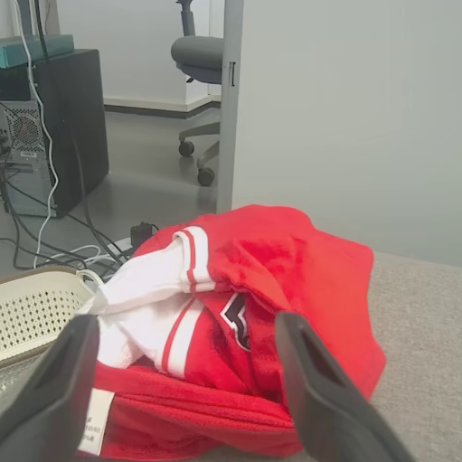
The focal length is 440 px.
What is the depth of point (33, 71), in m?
1.026
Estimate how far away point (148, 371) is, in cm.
21.8
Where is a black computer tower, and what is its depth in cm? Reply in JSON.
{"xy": [68, 79], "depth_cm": 114.4}
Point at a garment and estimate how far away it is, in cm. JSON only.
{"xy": [168, 354], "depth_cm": 21.7}
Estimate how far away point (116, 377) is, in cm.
21.4
